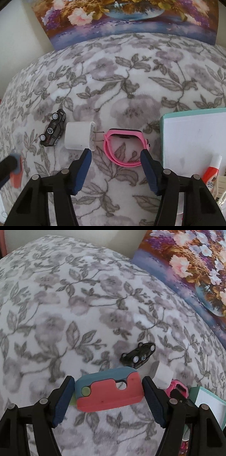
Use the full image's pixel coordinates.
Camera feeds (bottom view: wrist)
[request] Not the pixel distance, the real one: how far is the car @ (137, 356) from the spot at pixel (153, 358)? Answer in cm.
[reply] ~6.0 centimeters
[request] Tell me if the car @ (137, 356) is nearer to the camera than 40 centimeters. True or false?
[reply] true
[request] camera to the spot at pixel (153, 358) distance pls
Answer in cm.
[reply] ~22.8 centimeters
